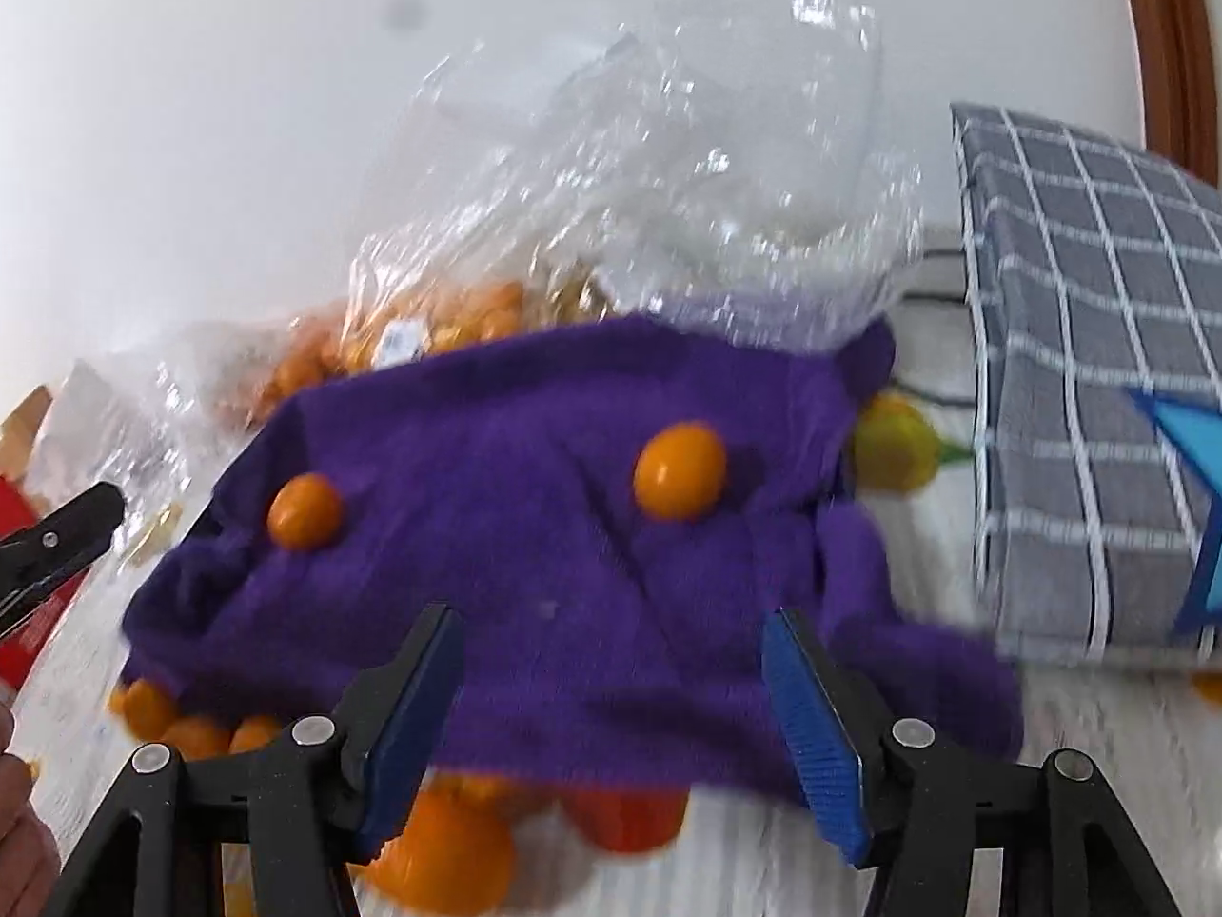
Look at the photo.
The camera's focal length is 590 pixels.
Q: i need to know: does the large orange @ (450, 864) go farther from the camera or closer to the camera when it's moved to the smooth oval orange @ (683, 468)?
(1) farther (2) closer
A: 1
Q: Look at the large orange @ (450, 864). Is the purple cloth @ (482, 472) farther from the camera than that, or closer?
(1) closer (2) farther
A: 2
Q: If the robot picked up the large orange @ (450, 864), which way would it have to carry it in the image to reach the purple cloth @ (482, 472), down or up?
(1) down (2) up
A: 2
